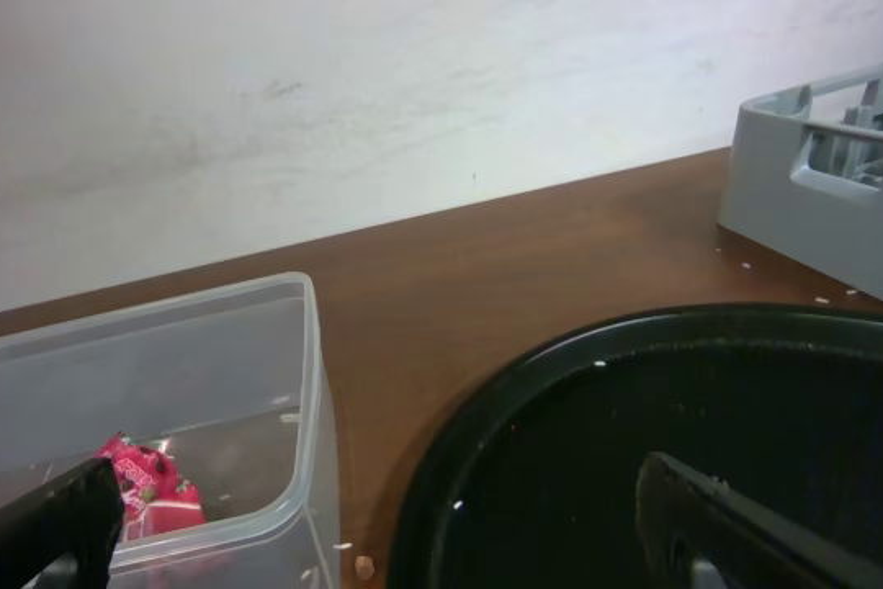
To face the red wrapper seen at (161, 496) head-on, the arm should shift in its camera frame down.
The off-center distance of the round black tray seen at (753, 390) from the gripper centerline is twenty-one centimetres right.
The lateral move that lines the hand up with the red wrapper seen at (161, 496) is thirteen centimetres left.
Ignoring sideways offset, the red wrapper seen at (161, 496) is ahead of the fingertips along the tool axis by sixteen centimetres.
